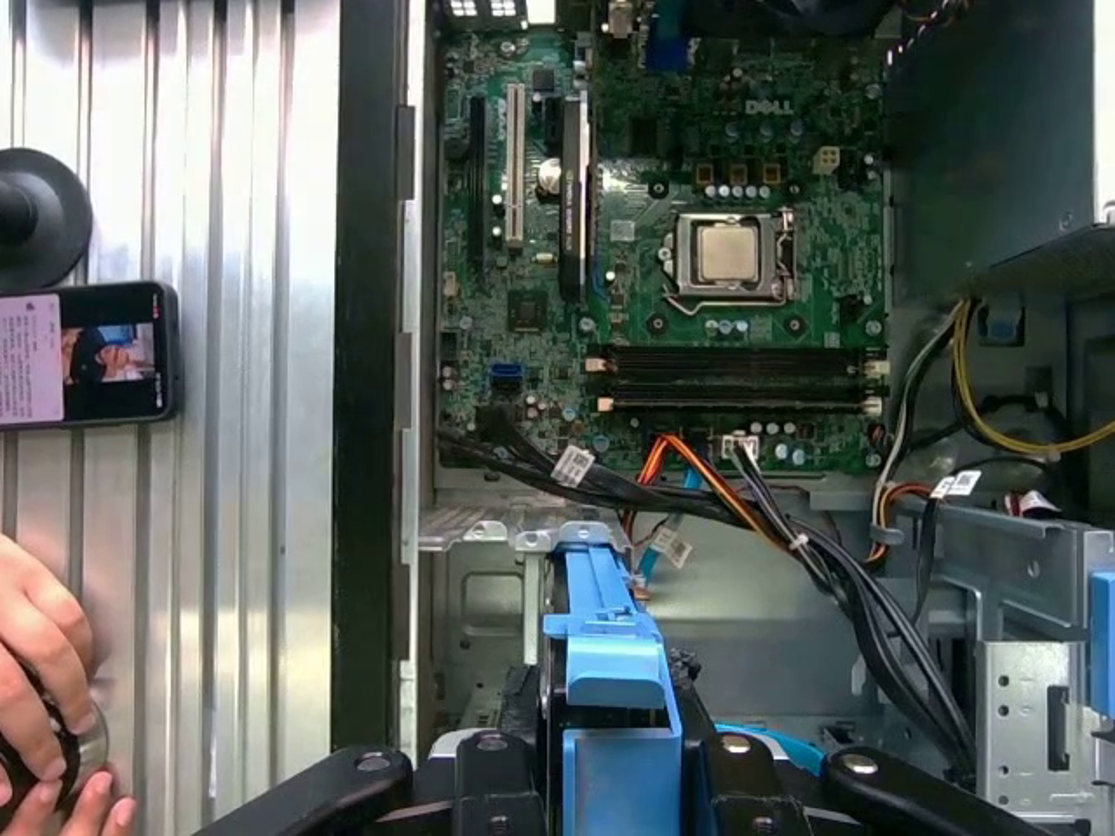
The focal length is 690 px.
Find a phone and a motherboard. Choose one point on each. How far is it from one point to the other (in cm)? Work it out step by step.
Phone: pixel (91, 349), depth: about 38.5 cm
Motherboard: pixel (664, 235), depth: about 37.6 cm
Gap across the image: about 32.7 cm
Depth gap = 38.5 - 37.6 = 0.9 cm
Straight-line distance = sqrt(gap across the image^2 + depth gap^2) = sqrt(32.7^2 + 0.9^2) = 32.7 cm
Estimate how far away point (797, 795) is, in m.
0.104
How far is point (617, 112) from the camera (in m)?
0.379
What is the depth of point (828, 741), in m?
0.378
